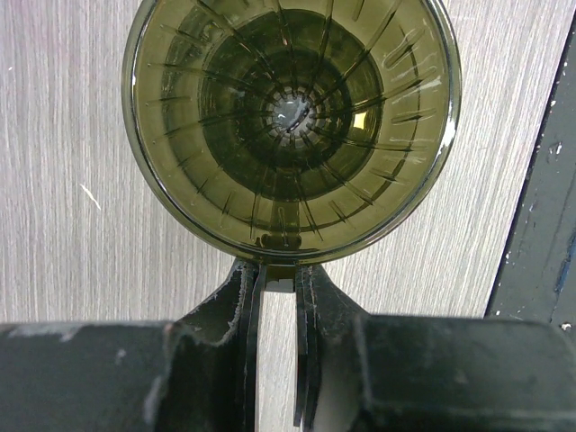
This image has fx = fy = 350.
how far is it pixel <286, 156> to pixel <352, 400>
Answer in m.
0.145 m.
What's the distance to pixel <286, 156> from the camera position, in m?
0.181 m.
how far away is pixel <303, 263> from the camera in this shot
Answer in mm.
123 mm.
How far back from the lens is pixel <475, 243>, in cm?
32.2 cm.
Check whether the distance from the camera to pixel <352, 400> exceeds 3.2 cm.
Yep.
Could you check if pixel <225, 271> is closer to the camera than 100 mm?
Nope.
